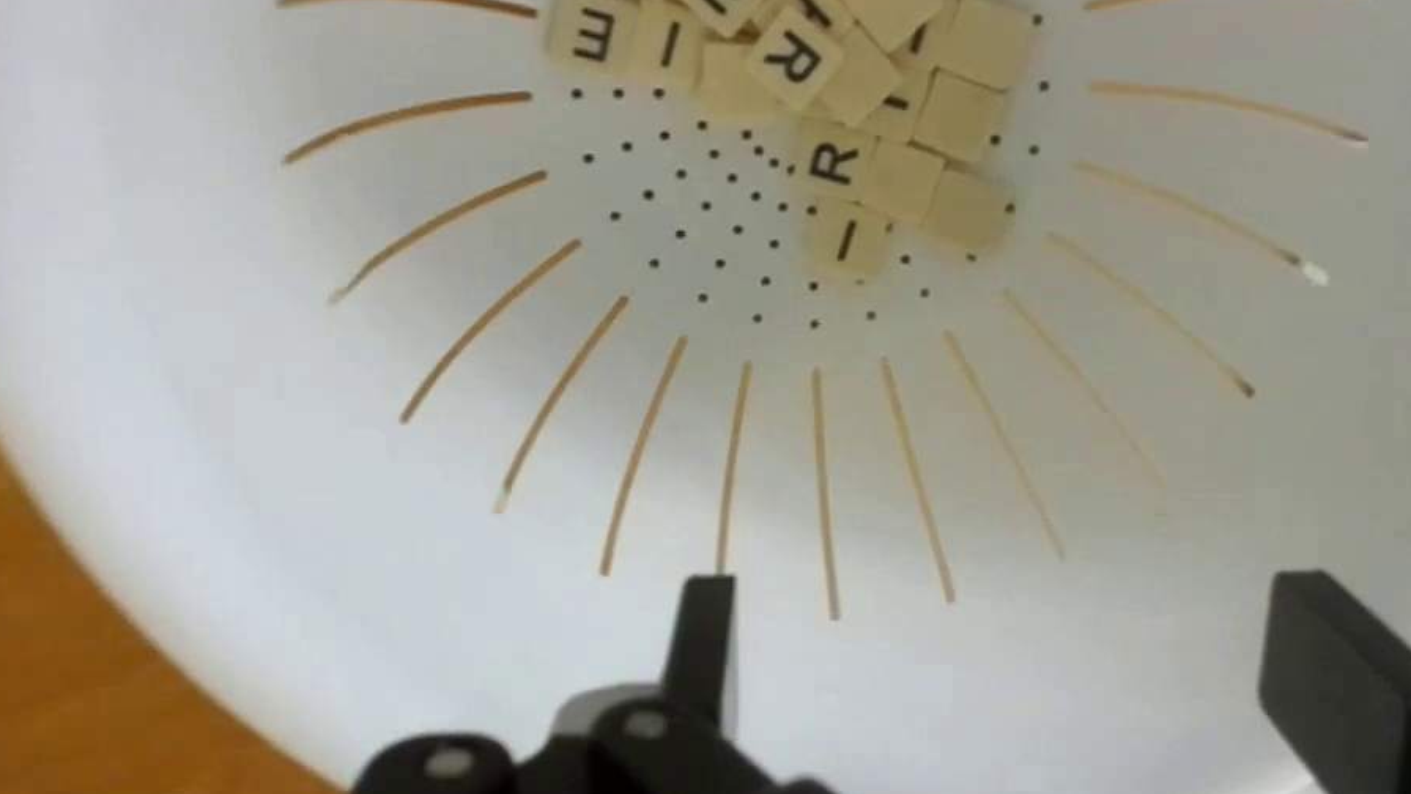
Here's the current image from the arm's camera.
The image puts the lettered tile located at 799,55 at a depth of 28.7 cm.
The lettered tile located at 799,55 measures 2.0 cm across.
